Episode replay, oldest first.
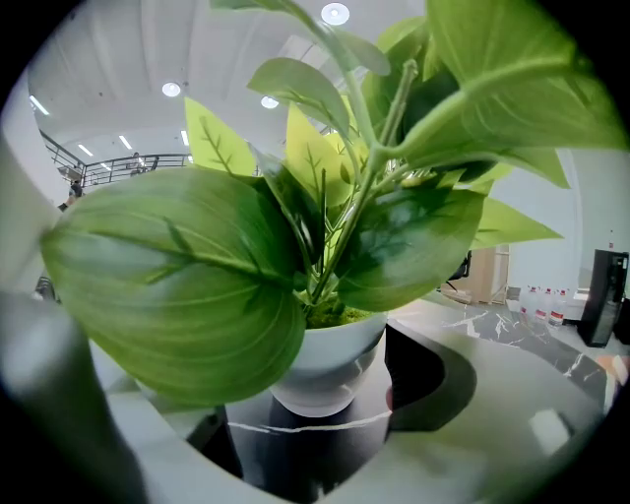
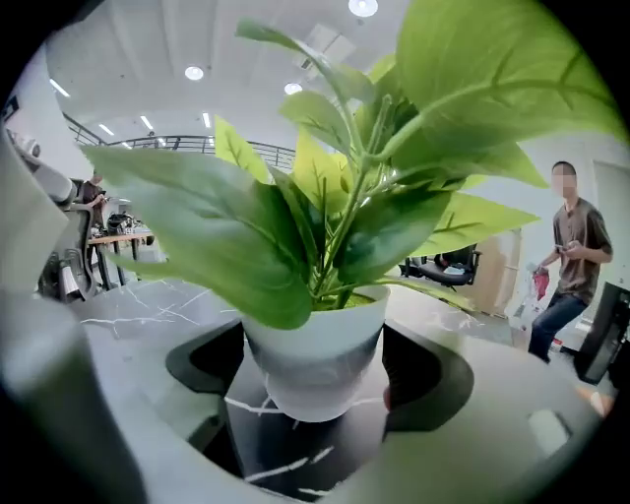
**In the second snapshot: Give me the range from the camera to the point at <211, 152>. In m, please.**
It's roughly 3.82 m from the lens.

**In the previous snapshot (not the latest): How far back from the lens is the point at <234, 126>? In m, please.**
Looks like 4.05 m.

